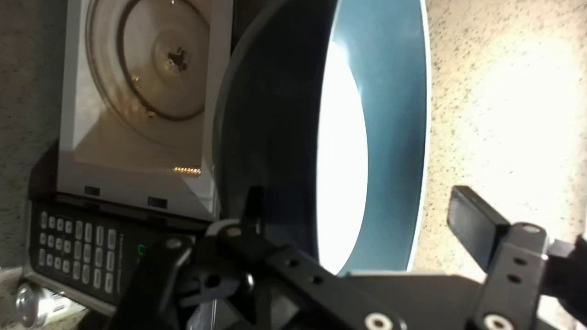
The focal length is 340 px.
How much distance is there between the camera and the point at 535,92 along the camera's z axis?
45.0cm

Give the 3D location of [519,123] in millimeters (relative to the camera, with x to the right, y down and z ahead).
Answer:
(307, -56, 458)

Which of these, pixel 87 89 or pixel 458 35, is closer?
pixel 87 89

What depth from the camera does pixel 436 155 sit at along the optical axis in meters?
0.503

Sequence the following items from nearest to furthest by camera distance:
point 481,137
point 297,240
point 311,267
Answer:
point 311,267
point 297,240
point 481,137

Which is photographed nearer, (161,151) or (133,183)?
(133,183)

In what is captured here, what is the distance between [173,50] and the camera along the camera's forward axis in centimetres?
50.7

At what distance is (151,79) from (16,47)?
14.7cm

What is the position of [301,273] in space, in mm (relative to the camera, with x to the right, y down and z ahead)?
(2, 28, 88)

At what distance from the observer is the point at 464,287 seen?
0.091 meters

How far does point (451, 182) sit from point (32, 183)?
548 millimetres

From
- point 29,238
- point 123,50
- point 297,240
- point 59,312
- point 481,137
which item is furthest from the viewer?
point 481,137

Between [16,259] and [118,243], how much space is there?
0.672 ft

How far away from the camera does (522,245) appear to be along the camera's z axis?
4.21 inches

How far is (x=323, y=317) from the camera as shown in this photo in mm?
74

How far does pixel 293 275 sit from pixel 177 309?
0.102ft

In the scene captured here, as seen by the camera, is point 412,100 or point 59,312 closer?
point 412,100

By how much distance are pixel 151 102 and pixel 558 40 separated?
21.73 inches

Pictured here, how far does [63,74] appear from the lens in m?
0.403

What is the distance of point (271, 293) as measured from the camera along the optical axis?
0.312 feet

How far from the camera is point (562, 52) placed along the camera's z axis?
43.7 centimetres

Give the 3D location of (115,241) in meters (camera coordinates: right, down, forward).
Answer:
(-0.152, 0.065, 0.290)
